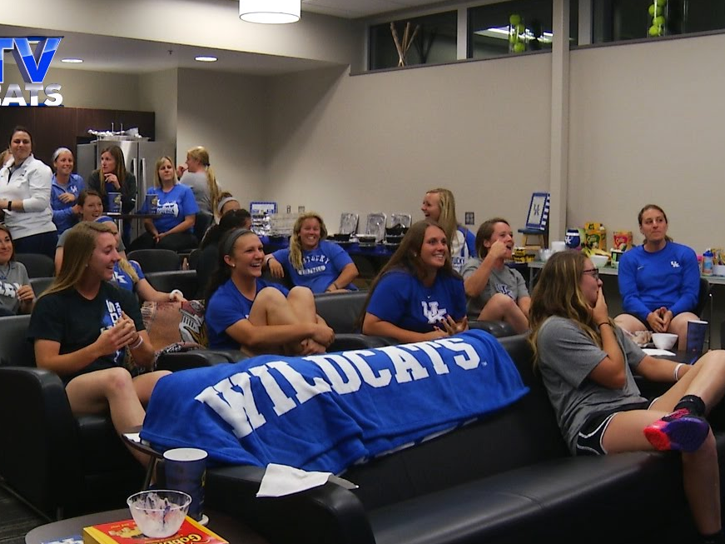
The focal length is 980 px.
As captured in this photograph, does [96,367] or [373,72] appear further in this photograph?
[373,72]

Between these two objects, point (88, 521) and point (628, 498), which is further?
point (628, 498)

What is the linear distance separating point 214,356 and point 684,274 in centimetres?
345

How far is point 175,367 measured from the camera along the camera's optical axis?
432cm

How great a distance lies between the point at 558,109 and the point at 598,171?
2.20 ft

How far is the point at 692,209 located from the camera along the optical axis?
818 cm

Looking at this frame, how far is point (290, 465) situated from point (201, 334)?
199 cm

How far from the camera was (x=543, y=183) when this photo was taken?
9222 millimetres

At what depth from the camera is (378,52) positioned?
36.1ft

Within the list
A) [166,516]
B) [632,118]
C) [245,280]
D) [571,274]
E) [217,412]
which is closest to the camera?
[166,516]

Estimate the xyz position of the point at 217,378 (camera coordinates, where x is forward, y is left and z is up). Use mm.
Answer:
(2980, 442, -325)

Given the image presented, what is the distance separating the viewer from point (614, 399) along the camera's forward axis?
369 centimetres

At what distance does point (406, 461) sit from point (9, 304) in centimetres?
300

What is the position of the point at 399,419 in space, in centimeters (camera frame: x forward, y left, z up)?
(333, -13, -50)

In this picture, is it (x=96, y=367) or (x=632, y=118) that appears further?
(x=632, y=118)

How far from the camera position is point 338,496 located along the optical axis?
2380mm

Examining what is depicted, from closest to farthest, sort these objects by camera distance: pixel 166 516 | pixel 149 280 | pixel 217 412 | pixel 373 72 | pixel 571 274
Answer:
pixel 166 516 < pixel 217 412 < pixel 571 274 < pixel 149 280 < pixel 373 72

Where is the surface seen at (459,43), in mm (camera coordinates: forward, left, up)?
(10015, -987, 2332)

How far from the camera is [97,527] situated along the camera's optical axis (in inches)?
84.9

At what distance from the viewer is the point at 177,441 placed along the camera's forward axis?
2.77 m

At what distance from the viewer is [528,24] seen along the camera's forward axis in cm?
947

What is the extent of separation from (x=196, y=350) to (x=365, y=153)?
22.2 feet

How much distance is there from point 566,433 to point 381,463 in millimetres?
862
